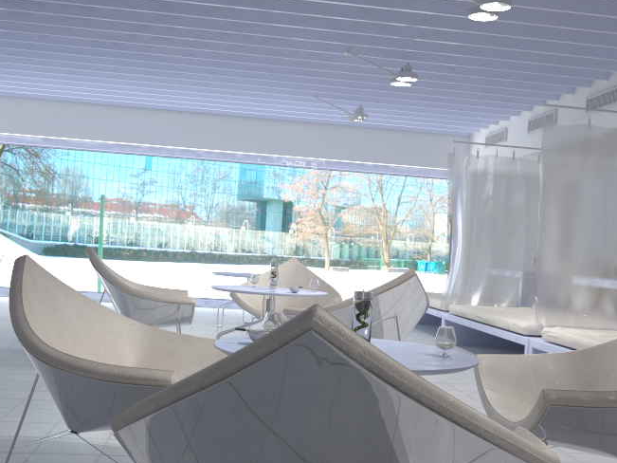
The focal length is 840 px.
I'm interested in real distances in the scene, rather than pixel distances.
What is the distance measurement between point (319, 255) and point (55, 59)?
220 inches

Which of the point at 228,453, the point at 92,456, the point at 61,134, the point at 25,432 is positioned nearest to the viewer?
the point at 228,453

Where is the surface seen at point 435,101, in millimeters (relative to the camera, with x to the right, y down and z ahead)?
(1335, -1366, 8843)

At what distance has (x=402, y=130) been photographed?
432 inches

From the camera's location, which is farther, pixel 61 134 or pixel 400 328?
pixel 61 134

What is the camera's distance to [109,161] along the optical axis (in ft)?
40.3

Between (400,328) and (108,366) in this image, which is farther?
(400,328)

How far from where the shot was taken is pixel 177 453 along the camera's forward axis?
145 cm

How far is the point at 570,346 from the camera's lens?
533 centimetres

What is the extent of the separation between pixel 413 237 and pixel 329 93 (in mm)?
4278

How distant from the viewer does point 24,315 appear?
2.61 metres

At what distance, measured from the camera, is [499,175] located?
26.9ft

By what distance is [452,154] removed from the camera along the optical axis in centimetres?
817

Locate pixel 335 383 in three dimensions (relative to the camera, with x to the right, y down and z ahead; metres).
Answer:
(0.04, 0.23, 1.27)

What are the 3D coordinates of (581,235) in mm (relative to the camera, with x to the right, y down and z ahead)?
(1965, 31, 5998)

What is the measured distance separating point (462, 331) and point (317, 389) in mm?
7016

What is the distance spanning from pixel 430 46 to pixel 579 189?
166 cm

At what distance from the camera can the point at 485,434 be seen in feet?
4.39

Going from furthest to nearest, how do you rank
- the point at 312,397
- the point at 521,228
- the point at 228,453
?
the point at 521,228
the point at 228,453
the point at 312,397

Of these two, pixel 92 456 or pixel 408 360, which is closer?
pixel 408 360

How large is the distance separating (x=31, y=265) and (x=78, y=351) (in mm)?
337

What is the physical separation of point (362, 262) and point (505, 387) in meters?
9.54

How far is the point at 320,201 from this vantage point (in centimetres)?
1263
